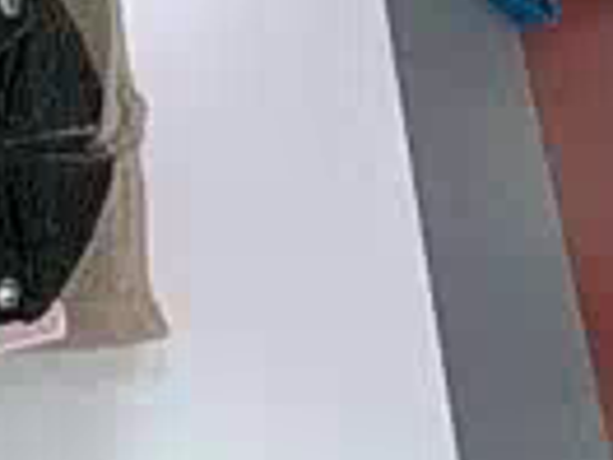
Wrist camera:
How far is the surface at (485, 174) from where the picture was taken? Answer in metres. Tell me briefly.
Somewhere near 2.00m.
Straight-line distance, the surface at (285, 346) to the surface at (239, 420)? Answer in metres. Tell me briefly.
Approximately 0.04m.
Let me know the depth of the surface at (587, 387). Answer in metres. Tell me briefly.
Roughly 2.07m from the viewpoint.
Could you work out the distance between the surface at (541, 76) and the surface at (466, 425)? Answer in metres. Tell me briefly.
Somewhere around 0.93m.
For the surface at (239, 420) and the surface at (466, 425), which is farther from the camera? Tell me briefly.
Probably the surface at (466, 425).
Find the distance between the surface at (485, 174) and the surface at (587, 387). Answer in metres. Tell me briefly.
They're about 0.50m apart.
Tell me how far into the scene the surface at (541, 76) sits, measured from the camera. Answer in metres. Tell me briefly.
Somewhere near 2.30m.
